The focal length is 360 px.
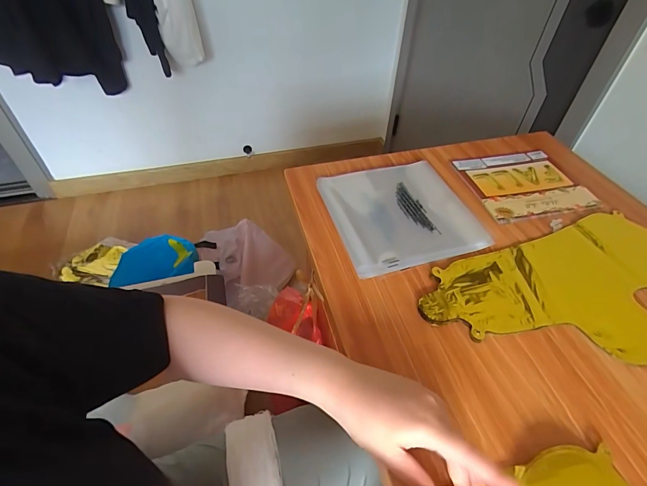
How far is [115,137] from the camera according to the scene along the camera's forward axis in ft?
5.169

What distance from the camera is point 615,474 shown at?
0.316 m

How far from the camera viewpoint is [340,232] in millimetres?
522

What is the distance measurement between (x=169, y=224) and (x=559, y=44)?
1.715 metres

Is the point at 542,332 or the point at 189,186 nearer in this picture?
the point at 542,332

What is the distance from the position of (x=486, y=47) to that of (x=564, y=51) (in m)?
0.579

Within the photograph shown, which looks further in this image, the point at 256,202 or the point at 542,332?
the point at 256,202

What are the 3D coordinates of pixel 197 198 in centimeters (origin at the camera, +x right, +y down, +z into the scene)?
(-64.5, -22.8, 183.0)

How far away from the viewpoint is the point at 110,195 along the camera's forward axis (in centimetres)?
176.0

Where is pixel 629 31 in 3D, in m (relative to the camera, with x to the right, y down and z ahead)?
(0.590, -0.409, 0.689)

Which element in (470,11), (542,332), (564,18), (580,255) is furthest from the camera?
(470,11)

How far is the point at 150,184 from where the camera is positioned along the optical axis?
1.807m

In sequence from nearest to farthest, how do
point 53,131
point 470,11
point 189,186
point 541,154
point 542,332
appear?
point 542,332 < point 541,154 < point 470,11 < point 53,131 < point 189,186

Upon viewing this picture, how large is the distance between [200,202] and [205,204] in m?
0.031

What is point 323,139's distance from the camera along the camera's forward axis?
199.1 centimetres

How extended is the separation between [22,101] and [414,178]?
58.88 inches

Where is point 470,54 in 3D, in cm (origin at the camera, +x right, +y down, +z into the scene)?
(57.8, -74.2, 140.5)

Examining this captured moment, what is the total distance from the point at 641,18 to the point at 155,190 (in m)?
1.855

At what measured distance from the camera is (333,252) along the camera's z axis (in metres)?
0.495

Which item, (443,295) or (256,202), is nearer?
(443,295)

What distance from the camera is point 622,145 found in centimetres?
85.0

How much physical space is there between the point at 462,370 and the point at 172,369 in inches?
12.43

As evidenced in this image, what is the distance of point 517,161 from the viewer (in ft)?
2.150
